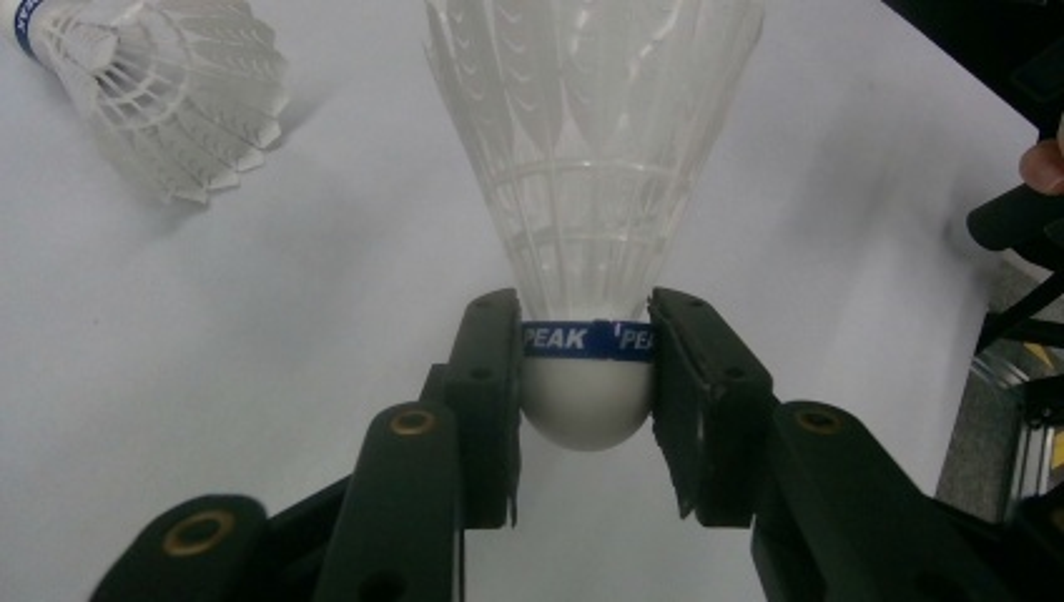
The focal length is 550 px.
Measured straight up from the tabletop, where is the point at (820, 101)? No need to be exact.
0 centimeters
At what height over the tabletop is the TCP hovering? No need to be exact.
8 centimeters
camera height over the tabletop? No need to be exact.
18 centimeters
